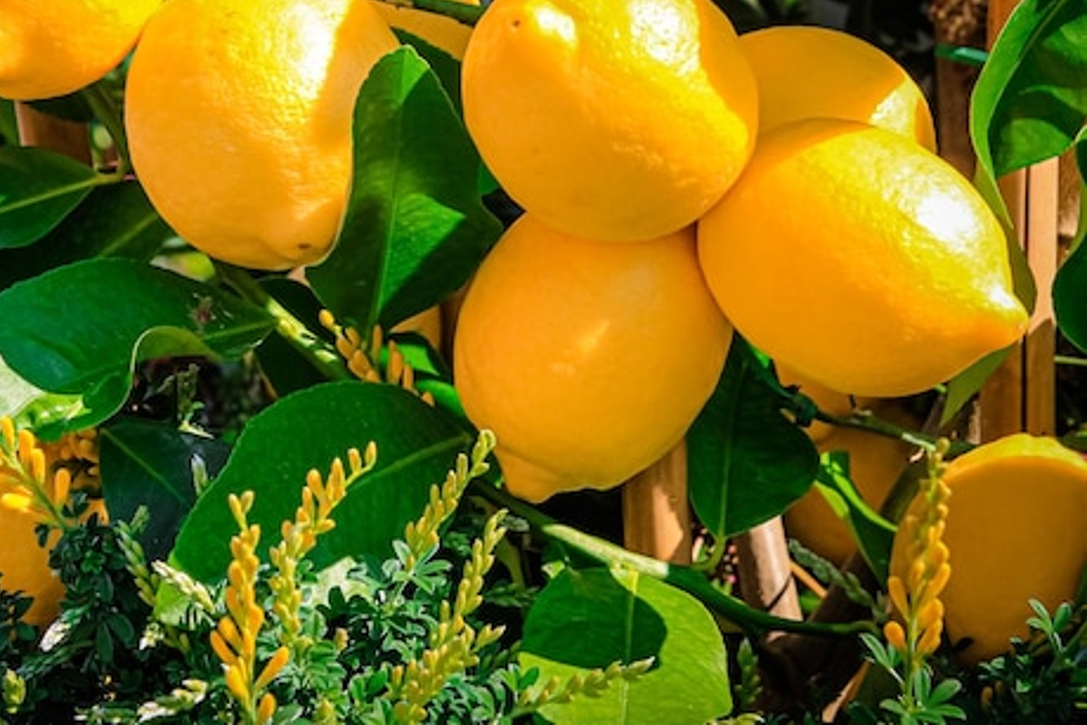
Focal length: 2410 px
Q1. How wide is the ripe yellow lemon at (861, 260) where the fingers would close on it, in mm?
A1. I'd say 59 millimetres.

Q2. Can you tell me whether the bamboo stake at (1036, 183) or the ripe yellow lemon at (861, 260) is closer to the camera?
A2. The ripe yellow lemon is closer.

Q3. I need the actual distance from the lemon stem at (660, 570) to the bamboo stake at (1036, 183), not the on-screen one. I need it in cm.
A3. They're about 15.0 centimetres apart.

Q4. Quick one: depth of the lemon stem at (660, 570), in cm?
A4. 61.1 centimetres or so.

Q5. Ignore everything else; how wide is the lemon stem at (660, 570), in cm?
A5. roughly 0.4 centimetres

